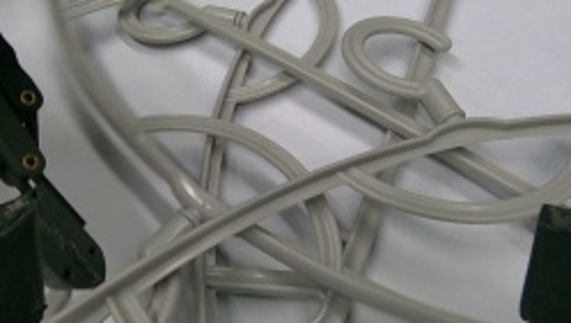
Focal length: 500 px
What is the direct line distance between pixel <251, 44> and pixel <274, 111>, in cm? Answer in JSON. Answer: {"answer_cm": 4.8}
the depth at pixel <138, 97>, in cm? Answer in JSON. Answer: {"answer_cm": 27.5}
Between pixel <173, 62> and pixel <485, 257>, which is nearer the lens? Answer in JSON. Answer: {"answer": "pixel <485, 257>"}
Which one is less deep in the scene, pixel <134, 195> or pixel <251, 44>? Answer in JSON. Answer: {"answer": "pixel <134, 195>"}
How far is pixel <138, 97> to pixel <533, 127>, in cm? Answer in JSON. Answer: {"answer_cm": 20.7}
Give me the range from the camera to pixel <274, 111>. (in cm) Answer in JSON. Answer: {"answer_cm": 26.9}
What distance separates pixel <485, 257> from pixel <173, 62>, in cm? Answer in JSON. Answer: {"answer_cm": 19.3}
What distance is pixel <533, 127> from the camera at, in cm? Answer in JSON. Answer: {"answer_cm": 26.6}
